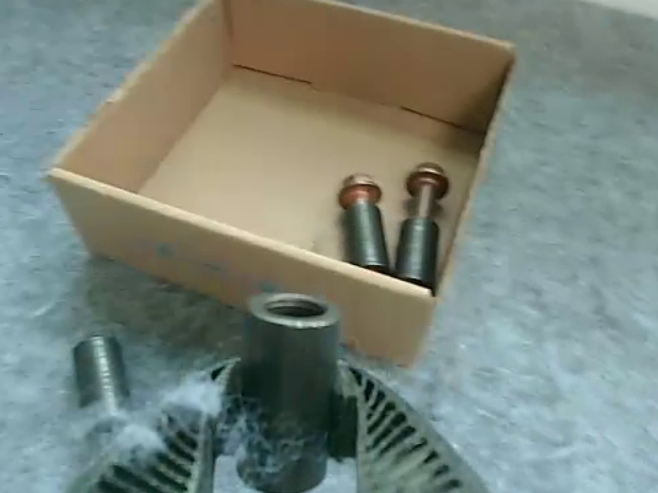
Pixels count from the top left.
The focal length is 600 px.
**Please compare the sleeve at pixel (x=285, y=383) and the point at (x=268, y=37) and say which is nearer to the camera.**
the sleeve at pixel (x=285, y=383)

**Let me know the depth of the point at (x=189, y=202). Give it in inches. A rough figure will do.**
11in

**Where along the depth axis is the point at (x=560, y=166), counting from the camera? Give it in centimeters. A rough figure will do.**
31cm

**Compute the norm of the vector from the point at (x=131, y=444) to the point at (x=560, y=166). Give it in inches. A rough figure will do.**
11in

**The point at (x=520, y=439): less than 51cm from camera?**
yes

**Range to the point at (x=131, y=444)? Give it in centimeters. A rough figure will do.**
9cm

